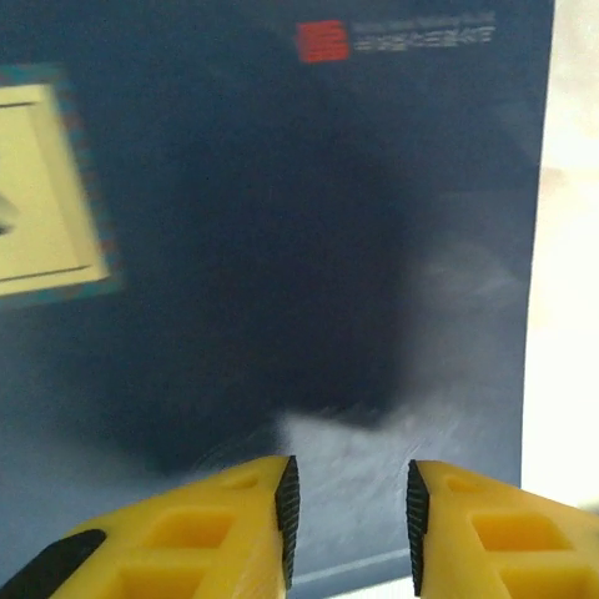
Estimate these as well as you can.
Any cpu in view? no
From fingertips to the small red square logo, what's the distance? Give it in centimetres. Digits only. 8.1
